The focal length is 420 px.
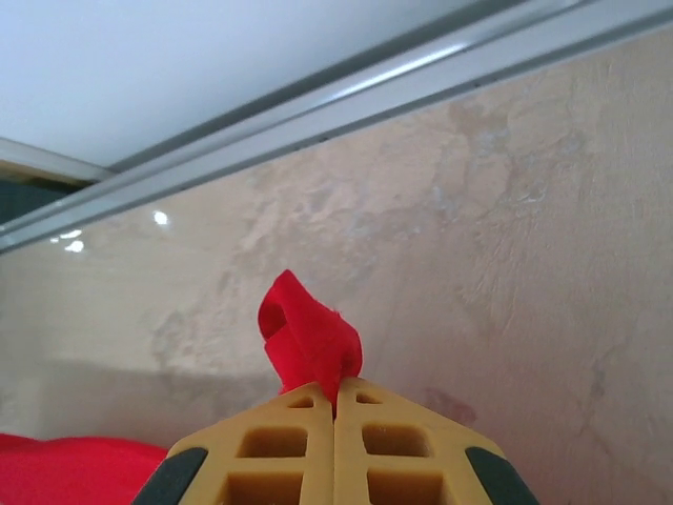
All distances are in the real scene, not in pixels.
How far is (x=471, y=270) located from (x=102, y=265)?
40.1cm

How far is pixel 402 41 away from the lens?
0.339m

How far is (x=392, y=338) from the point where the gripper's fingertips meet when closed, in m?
0.183

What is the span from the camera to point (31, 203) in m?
0.619

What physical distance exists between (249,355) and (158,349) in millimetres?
116

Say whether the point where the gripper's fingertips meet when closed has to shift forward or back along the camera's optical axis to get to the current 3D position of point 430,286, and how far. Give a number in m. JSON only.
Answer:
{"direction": "forward", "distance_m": 0.169}

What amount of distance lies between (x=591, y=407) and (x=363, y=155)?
8.13 inches

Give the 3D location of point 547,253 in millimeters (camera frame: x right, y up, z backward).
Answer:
(119, -2, -230)

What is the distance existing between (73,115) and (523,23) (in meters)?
0.439

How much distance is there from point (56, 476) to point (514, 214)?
0.415 metres

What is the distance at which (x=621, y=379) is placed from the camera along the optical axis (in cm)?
20.6

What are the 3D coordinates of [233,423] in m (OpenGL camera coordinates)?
(-0.017, -0.030, -0.071)

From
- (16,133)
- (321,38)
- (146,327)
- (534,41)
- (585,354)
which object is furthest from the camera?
(16,133)

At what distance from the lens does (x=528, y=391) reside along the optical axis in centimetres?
22.7

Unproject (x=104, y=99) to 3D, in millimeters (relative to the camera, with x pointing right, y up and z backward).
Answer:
(-230, 151, -412)

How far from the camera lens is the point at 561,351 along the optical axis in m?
0.221

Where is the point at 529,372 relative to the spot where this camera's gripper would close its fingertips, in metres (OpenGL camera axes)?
(0.107, -0.034, -0.134)

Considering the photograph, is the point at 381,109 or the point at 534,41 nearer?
the point at 534,41

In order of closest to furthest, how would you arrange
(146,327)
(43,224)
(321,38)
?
(321,38), (146,327), (43,224)

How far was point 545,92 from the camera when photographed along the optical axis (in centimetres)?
24.0

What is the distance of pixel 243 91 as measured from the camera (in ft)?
1.339

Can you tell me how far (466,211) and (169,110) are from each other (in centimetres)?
33.9

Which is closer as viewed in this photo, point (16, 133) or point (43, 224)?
point (16, 133)

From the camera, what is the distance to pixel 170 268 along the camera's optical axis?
0.398m

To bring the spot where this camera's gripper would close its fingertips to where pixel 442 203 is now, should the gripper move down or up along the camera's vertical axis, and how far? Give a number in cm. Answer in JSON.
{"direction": "up", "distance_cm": 6.4}

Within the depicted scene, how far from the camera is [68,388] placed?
0.468 meters

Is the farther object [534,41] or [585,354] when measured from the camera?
[534,41]
